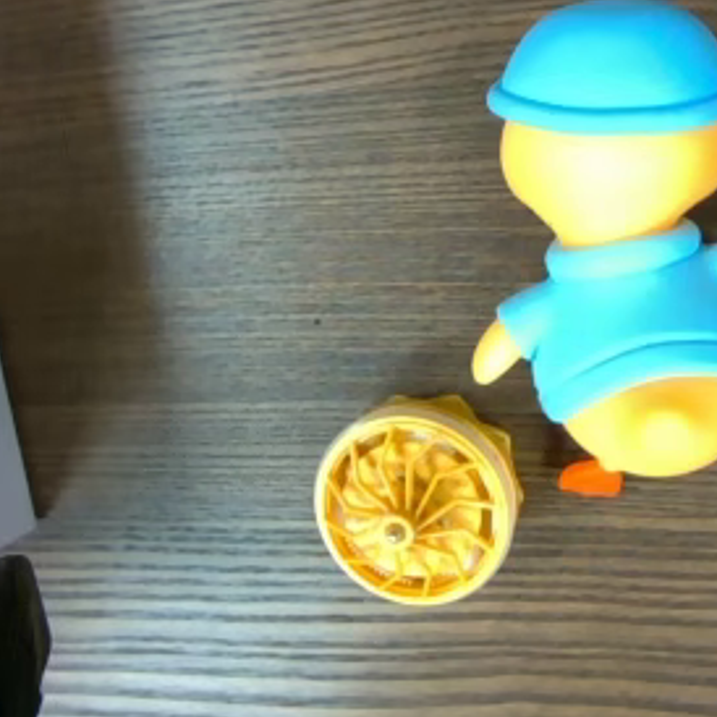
Prompt: The yellow wheel at pixel (414, 508) less wide than 8 centimeters?
Response: yes

Prompt: Next: the blue cap at pixel (621, 64) or the yellow wheel at pixel (414, 508), which is closer to the camera? Reply in plain English.
Response: The nearer to the camera, of the blue cap at pixel (621, 64) and the yellow wheel at pixel (414, 508), is the blue cap.

Prompt: dist the yellow wheel at pixel (414, 508) to the blue cap at pixel (621, 64)? Use centimetres. Reply in plain English.
Response: A straight line from the yellow wheel at pixel (414, 508) to the blue cap at pixel (621, 64) would be 11.5 centimeters long.

